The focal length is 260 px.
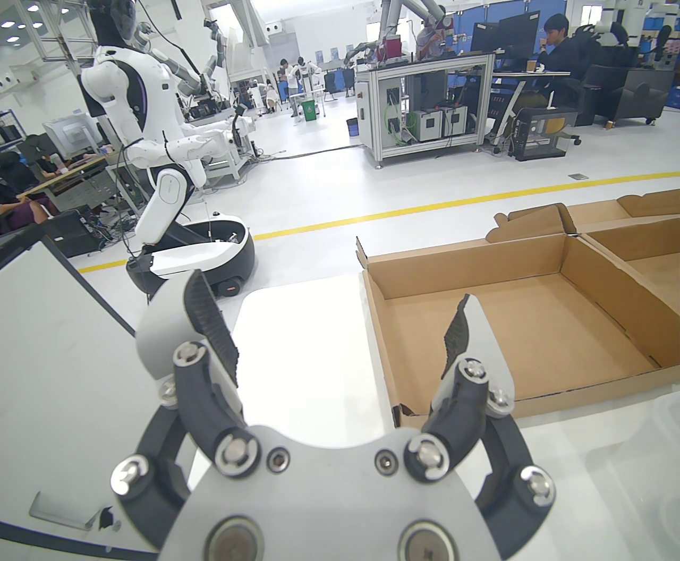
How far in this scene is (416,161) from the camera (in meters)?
2.797

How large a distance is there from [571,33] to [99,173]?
556.4cm

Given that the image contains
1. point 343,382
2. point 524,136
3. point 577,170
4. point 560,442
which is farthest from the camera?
point 524,136

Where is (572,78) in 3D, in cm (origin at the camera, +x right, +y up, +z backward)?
(236.3, 201.6, -220.4)

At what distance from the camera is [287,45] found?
576.2 cm

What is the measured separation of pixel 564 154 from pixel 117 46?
348.6 centimetres

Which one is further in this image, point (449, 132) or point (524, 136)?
point (449, 132)

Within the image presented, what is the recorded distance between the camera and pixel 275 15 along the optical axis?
17.242 ft

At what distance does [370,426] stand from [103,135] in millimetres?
4697

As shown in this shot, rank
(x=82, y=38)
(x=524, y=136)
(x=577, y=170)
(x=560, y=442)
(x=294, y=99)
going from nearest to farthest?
(x=560, y=442) < (x=577, y=170) < (x=524, y=136) < (x=82, y=38) < (x=294, y=99)

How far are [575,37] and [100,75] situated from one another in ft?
12.538

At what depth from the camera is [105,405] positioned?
433 mm

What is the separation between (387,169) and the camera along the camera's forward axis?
2.782 meters

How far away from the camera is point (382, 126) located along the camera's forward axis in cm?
266.2

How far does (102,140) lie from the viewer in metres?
3.170

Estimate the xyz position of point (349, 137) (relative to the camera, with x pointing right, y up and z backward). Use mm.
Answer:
(295, 2419, -4125)

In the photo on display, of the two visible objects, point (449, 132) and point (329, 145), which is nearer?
point (449, 132)

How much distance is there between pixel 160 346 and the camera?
8.0cm

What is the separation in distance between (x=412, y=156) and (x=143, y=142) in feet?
8.984

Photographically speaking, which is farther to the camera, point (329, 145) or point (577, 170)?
point (329, 145)

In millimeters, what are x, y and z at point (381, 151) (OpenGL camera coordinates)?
(551, 1475, -2781)

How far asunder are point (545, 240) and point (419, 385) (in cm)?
30.0

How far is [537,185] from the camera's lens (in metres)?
2.011
